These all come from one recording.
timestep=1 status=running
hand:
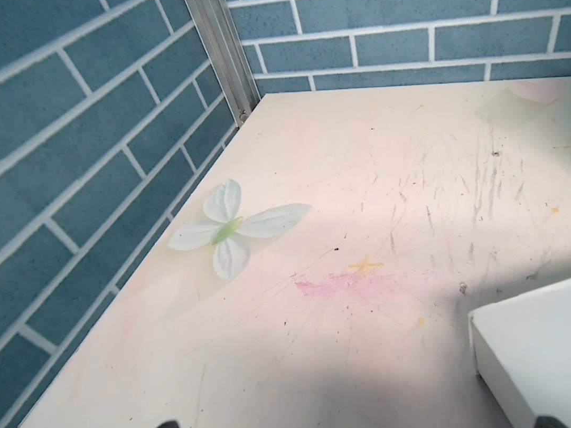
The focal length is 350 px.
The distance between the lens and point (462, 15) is three hundred sixty-one millimetres.
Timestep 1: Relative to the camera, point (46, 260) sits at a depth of three hundred thirty-five millimetres.
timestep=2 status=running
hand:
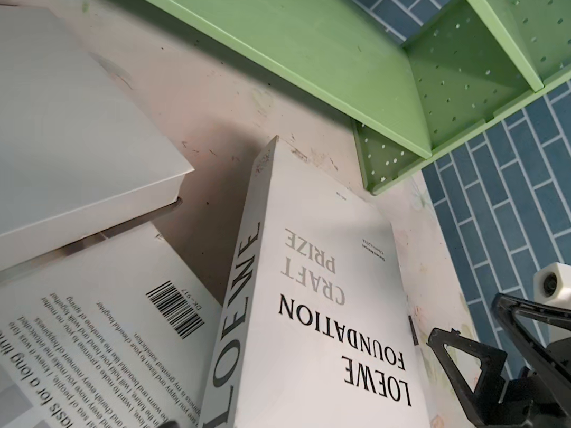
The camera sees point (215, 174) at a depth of four hundred three millimetres.
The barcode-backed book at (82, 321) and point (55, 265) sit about thirty-nine millimetres from each other.
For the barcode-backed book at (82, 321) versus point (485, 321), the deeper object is point (485, 321).
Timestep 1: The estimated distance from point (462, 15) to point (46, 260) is four hundred fifty millimetres.
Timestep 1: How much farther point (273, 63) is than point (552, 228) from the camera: two hundred eighty-one millimetres.
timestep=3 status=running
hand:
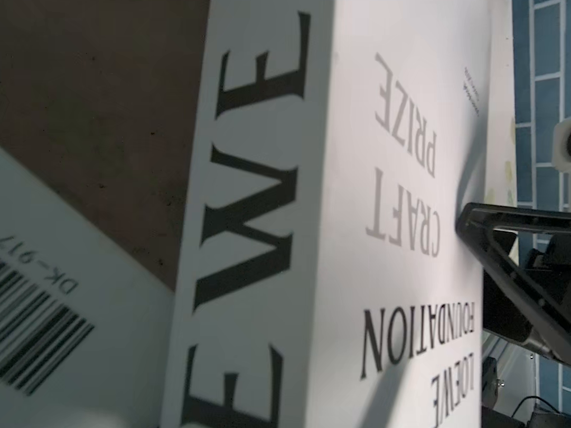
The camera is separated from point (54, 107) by one hundred fifty-one millimetres.
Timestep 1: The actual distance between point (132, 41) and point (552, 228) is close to four hundred seventeen millimetres.
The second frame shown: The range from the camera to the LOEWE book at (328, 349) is two hundred forty-five millimetres.
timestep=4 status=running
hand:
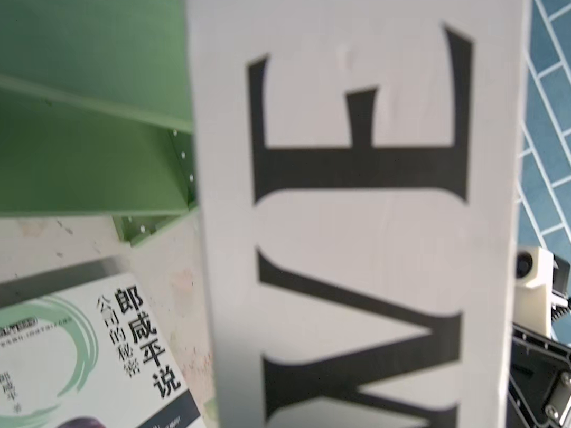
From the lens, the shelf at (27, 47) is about two hundred six millimetres away.
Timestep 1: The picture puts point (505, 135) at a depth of two hundred eighty-nine millimetres.
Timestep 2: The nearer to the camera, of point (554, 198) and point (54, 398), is point (54, 398).
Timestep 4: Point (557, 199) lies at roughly four hundred ninety-nine millimetres from the camera.
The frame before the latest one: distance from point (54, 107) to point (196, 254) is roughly one hundred three millimetres
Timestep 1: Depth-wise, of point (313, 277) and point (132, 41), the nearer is point (313, 277).
